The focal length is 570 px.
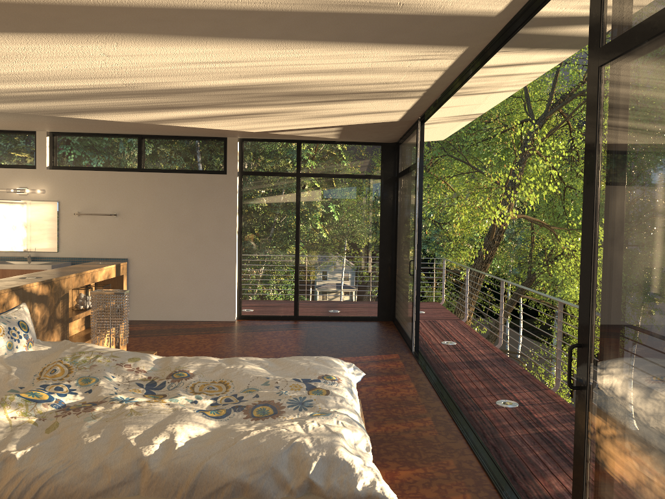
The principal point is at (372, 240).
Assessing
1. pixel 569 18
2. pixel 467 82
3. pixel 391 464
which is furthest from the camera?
pixel 467 82

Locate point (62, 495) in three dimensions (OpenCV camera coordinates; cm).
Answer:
(-105, 86, 193)

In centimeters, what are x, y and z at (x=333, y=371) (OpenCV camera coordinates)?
(-22, 72, 317)

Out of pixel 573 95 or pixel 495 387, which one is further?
pixel 573 95

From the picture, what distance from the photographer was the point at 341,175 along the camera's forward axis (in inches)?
312

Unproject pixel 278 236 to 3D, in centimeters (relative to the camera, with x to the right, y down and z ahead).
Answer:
(-130, -6, 789)

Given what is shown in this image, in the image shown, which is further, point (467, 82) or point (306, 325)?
point (306, 325)

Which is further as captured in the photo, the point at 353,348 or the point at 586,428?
the point at 353,348

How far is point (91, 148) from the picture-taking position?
764 centimetres

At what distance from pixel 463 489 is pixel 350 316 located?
16.5 feet

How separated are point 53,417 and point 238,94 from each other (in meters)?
2.31

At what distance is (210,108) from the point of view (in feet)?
13.7

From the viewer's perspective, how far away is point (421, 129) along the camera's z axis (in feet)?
20.2

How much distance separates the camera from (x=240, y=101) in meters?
4.05

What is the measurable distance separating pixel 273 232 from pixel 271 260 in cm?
39

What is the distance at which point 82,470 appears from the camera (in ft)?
6.48

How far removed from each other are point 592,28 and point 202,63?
1.95 meters

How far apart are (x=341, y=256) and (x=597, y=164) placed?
20.0ft

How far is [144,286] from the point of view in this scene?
7.68m

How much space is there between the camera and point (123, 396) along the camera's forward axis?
2.61 metres

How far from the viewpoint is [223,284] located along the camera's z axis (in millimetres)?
7760

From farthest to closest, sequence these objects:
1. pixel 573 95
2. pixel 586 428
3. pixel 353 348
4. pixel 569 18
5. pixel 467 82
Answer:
1. pixel 573 95
2. pixel 353 348
3. pixel 467 82
4. pixel 569 18
5. pixel 586 428

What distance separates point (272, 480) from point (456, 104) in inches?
166
